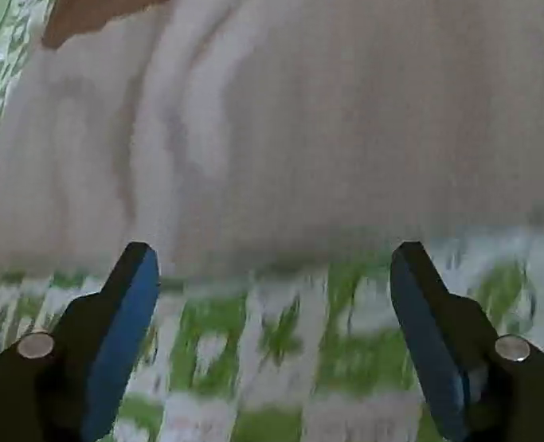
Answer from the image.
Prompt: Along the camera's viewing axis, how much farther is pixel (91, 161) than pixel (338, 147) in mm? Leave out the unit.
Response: 104

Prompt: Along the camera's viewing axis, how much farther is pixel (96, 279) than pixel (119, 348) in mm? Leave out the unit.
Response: 157

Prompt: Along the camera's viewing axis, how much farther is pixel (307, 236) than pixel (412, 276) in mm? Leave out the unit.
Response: 76

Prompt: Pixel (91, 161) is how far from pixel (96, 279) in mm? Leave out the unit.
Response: 81

